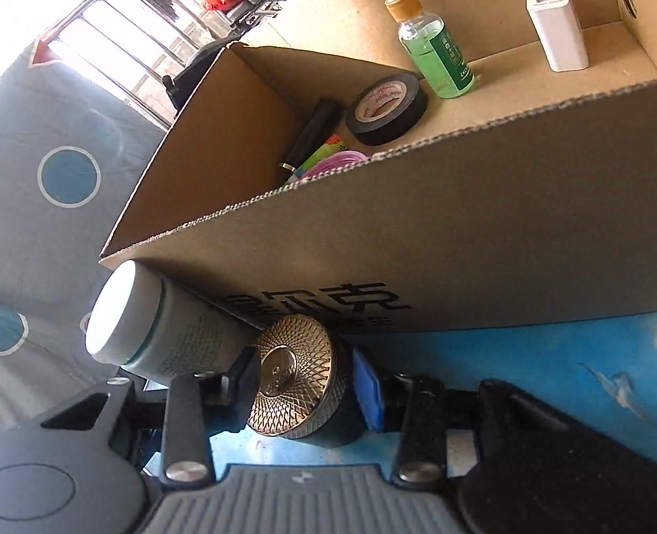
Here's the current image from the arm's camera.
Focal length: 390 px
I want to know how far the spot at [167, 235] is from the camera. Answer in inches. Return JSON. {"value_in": 5.8}
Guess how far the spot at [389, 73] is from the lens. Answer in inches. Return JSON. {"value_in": 11.5}
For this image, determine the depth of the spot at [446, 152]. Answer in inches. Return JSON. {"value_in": 3.1}
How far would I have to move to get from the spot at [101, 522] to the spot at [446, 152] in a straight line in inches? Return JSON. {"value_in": 3.6}
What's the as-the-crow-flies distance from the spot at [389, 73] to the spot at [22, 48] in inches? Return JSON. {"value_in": 57.8}
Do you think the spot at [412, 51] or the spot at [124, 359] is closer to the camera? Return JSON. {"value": "spot at [124, 359]"}
